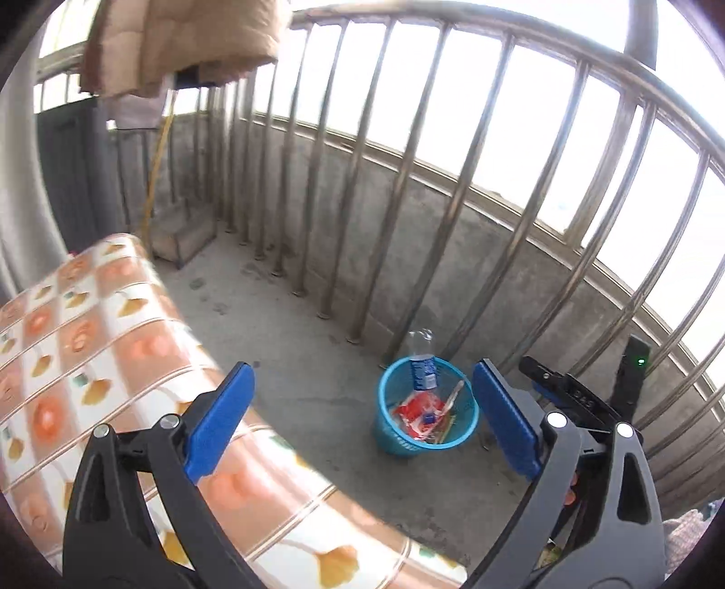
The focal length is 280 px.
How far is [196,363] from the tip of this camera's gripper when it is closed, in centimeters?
24.8

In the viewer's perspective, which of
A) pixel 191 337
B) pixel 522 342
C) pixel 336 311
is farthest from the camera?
pixel 336 311

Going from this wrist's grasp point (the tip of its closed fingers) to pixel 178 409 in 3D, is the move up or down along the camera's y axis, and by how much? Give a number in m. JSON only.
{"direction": "down", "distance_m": 0.086}

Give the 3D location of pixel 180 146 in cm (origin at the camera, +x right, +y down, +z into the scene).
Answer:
(-100.7, -78.6, 113.4)

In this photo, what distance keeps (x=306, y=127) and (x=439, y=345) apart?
85.4 cm

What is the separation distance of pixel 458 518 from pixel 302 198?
3.674 feet

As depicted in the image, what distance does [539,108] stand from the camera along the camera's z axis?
369 mm

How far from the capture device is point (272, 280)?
1120 millimetres

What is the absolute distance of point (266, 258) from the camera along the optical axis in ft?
4.011

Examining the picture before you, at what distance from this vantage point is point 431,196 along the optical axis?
72.5cm

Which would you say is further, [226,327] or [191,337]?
[226,327]

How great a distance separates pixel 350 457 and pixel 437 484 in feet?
0.851

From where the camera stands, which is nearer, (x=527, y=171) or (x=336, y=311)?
(x=527, y=171)

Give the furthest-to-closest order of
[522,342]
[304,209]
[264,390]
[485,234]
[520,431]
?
[304,209] > [264,390] > [485,234] > [522,342] > [520,431]

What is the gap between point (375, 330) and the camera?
1.027 meters

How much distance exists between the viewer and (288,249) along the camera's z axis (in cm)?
109.9

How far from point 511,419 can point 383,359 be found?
867 mm

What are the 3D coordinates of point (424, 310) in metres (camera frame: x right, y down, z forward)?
(0.200, 0.070, 0.899)

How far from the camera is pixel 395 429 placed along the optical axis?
523 millimetres

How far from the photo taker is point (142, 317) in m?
0.284

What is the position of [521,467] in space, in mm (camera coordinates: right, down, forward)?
(48, 55, 62)

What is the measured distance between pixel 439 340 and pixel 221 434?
888 millimetres

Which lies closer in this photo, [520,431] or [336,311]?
[520,431]

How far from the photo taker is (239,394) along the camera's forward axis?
0.096 metres

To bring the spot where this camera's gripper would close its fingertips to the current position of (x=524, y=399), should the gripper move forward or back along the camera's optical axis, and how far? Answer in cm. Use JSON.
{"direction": "back", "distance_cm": 5.4}

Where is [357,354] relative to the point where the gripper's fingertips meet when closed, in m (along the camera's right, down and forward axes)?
(-0.021, 0.188, 0.795)

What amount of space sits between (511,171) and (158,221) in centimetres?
137.4
